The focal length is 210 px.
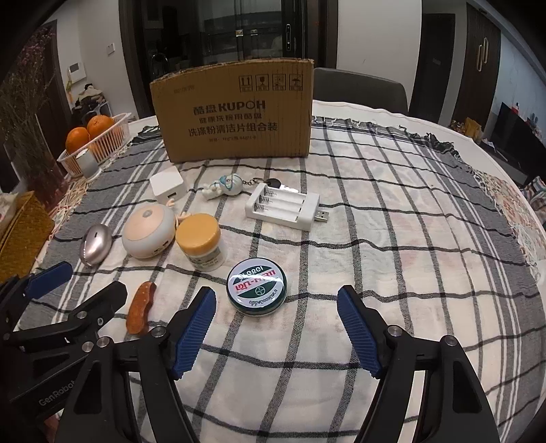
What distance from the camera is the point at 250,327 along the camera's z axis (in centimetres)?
15.7

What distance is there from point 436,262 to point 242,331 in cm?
21.5

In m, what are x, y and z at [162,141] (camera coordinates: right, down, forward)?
(-0.264, -0.217, 0.402)

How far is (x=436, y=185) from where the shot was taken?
0.276 m

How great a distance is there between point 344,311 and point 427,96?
11.162 ft

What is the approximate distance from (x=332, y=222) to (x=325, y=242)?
29mm

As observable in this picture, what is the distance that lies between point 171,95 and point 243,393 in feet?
1.156

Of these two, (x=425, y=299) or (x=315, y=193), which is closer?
(x=425, y=299)

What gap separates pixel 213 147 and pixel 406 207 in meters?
0.294

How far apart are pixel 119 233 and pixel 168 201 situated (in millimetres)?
84

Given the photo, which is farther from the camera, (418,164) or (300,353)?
(418,164)

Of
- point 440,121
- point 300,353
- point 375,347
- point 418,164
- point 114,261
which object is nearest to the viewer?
point 375,347

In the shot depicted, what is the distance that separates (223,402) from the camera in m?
0.116

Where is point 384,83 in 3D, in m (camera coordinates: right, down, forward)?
(0.389, -0.541, 0.534)

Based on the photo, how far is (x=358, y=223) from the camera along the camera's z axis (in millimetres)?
223

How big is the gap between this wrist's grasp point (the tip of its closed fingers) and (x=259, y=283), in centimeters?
3.7

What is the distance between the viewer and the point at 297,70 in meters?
0.201

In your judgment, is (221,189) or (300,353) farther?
(221,189)

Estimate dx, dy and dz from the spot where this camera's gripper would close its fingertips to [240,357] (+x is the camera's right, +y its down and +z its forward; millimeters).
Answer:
(-29, 58, 11)

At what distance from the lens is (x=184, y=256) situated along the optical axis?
200 millimetres

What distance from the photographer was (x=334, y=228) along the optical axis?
0.219m

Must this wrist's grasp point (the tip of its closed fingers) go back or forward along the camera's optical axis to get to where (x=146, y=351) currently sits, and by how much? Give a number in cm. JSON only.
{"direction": "back", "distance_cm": 7.1}

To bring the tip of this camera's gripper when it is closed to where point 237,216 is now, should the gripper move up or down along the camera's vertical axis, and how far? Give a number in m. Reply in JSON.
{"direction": "up", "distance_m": 0.057}

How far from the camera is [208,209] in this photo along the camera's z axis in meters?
0.244

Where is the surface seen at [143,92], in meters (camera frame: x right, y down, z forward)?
(-1.111, -1.196, 1.192)

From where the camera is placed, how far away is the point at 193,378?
4.99 inches

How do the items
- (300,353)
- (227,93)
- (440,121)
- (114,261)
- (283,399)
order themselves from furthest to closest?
(440,121) → (227,93) → (114,261) → (300,353) → (283,399)
